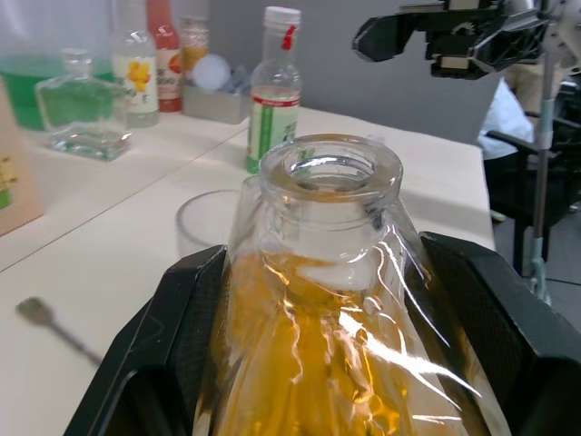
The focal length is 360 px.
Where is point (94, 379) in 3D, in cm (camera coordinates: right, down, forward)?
(-3.2, 2.7, 5.8)

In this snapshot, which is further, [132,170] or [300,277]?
[132,170]

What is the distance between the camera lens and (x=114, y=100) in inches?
17.25

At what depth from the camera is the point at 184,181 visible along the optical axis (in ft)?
1.439

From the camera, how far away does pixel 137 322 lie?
0.064 meters

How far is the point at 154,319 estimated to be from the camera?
6.4 cm

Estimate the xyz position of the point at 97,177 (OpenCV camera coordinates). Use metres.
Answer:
(-0.229, -0.047, 0.422)

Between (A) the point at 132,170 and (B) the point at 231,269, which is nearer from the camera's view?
(B) the point at 231,269

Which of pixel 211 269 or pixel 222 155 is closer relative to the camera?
pixel 211 269

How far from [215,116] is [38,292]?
422 millimetres

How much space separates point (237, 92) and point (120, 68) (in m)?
0.186

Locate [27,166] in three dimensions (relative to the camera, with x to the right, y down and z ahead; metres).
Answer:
(-0.237, -0.046, 0.320)

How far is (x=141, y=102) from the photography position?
538mm

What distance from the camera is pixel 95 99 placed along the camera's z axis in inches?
16.74

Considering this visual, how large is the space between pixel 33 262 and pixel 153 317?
11.80 inches

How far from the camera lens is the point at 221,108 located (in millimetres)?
609

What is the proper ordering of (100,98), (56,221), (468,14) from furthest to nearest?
(100,98), (56,221), (468,14)

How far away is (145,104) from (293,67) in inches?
9.99

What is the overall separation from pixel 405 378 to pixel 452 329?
0.015 meters

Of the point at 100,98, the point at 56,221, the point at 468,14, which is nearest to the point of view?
the point at 468,14

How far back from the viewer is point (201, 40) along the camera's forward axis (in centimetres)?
66.9

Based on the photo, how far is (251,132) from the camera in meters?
0.456

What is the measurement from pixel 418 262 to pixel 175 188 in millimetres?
377
